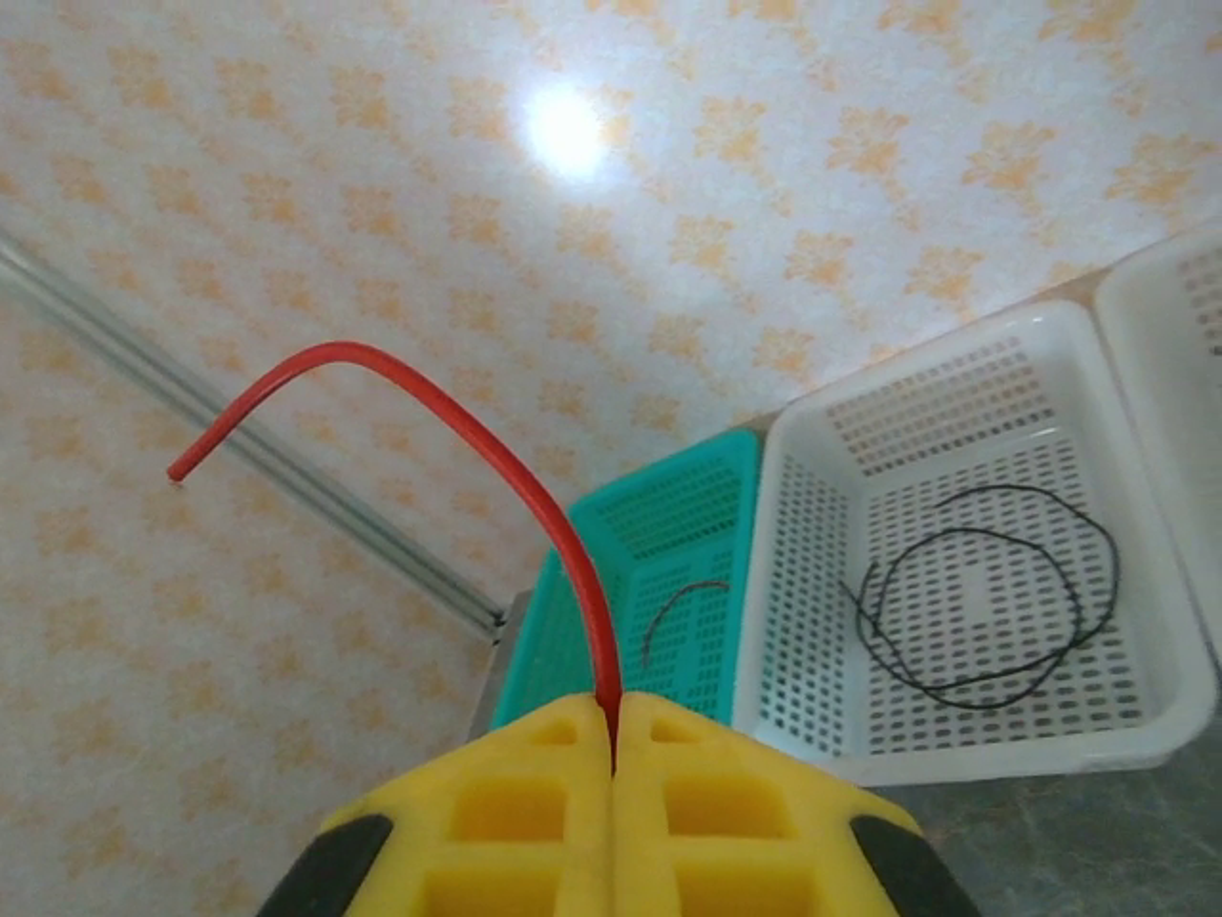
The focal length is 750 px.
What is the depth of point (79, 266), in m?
0.75
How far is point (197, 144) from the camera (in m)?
0.62
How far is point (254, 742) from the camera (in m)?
0.77
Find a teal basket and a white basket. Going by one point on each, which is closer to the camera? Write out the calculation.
Teal basket: pixel (669, 526), depth ≈ 80.4 cm
White basket: pixel (1003, 402), depth ≈ 60.4 cm
Depths: 60.4 < 80.4
Closer to the camera: white basket
